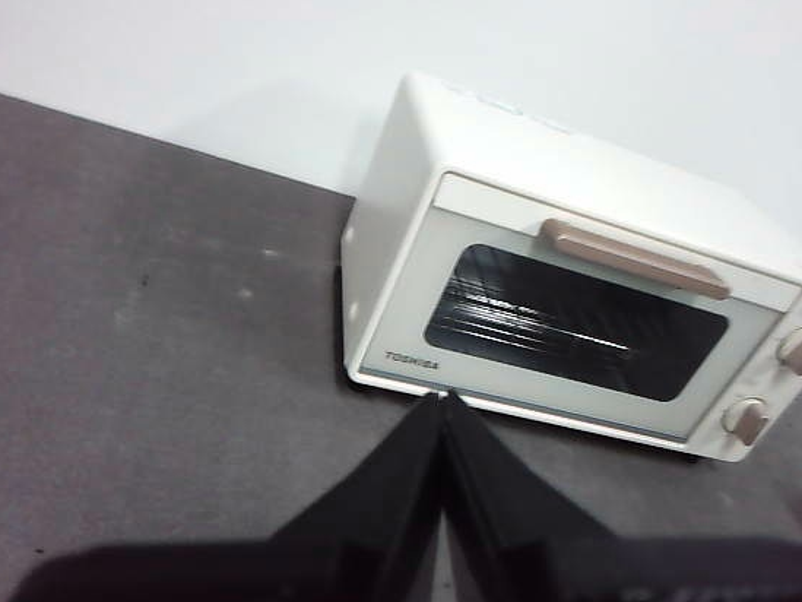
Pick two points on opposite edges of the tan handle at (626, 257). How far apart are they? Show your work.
Actual size ≈ 13.3 cm
Endpoints: (541, 230), (729, 290)
Apparent size = √((729 - 541)² + (290 - 230)²) = 197 px
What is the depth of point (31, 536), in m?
0.319
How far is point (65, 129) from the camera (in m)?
0.658
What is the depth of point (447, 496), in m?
0.112
